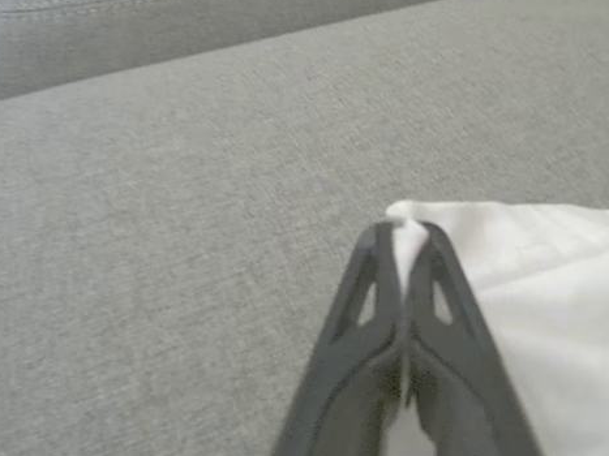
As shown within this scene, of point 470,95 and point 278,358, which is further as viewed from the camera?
point 470,95

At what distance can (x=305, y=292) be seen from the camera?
0.190 m

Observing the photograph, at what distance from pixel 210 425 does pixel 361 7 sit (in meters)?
0.337

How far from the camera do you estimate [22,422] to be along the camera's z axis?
0.174 m

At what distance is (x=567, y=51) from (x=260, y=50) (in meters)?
0.143

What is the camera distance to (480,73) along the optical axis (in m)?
0.258

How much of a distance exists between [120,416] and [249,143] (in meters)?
0.106

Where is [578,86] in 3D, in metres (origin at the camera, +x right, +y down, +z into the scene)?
(0.112, -0.058, 0.246)

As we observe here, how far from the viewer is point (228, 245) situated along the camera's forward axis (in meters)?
0.205

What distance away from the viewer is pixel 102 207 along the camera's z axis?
0.730 feet

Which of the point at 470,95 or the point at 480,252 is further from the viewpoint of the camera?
the point at 470,95

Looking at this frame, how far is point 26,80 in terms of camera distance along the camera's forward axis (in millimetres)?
397

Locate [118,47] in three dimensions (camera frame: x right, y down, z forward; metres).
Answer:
(-0.112, -0.110, 0.398)

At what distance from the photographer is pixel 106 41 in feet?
1.298

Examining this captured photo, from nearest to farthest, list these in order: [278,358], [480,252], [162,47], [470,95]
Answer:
[480,252]
[278,358]
[470,95]
[162,47]

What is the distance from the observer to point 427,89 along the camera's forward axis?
0.254 metres

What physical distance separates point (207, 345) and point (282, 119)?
0.102 metres

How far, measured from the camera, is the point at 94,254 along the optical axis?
0.682ft

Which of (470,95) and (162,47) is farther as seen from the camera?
(162,47)

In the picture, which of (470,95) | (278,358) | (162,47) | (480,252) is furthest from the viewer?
(162,47)

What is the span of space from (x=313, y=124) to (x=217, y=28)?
0.197 meters

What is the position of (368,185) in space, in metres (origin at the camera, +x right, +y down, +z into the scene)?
(0.022, -0.015, 0.216)

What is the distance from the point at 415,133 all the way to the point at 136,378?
125mm
